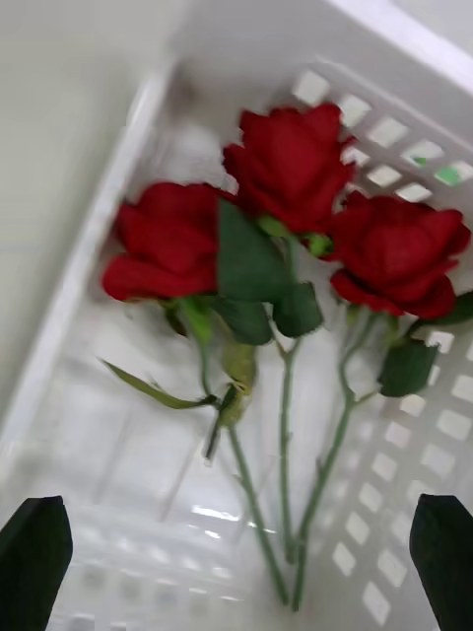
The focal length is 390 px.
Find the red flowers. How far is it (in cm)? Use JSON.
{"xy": [286, 206], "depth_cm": 20.2}
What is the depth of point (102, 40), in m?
0.249
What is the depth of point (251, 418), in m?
0.281
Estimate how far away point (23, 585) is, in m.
0.080
